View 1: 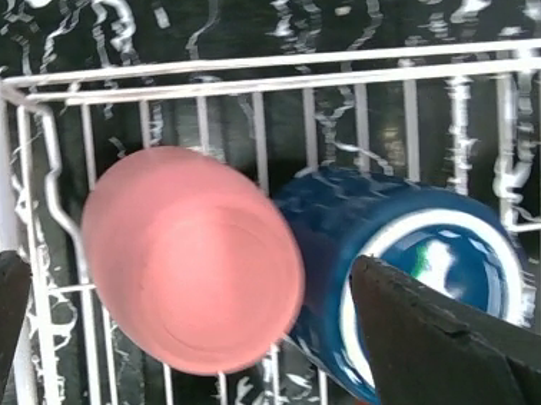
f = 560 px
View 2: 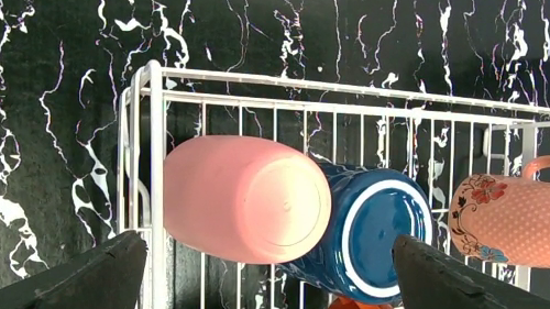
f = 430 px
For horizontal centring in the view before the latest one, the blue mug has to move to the left.
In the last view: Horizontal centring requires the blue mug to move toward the left.
